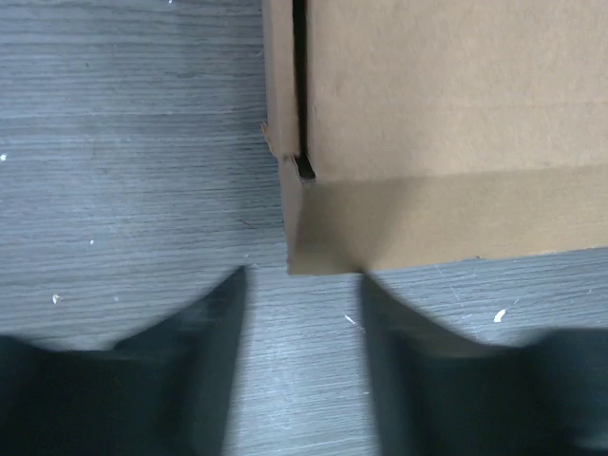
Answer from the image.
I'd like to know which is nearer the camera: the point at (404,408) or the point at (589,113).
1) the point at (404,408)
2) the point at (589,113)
1)

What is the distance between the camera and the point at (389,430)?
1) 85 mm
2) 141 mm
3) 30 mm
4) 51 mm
1)

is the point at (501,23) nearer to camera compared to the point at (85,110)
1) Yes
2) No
1)

